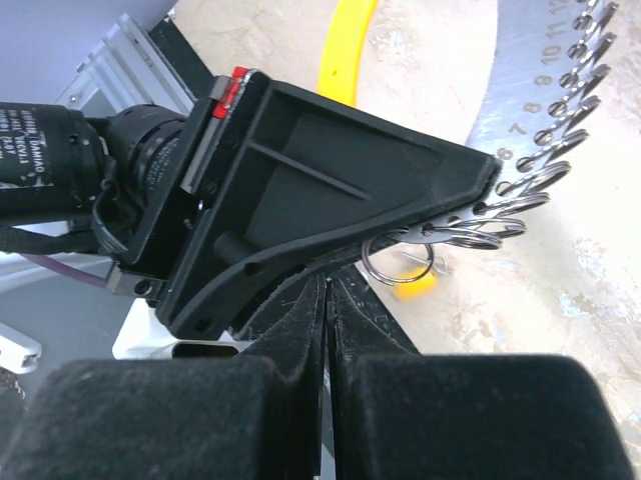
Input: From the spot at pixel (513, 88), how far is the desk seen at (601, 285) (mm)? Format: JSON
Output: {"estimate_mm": 330}
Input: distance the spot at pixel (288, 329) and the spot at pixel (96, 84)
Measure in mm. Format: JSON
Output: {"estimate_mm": 562}
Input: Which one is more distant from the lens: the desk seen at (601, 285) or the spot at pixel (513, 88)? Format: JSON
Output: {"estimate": "desk seen at (601, 285)"}
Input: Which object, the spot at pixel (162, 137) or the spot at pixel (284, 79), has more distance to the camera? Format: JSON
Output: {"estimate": "spot at pixel (284, 79)"}
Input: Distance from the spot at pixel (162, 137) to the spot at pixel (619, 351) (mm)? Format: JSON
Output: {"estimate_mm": 412}
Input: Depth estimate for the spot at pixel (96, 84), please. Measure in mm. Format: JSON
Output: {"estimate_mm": 512}
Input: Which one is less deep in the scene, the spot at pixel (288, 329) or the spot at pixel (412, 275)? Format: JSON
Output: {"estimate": "spot at pixel (288, 329)"}
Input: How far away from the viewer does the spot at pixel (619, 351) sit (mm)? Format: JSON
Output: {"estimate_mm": 355}
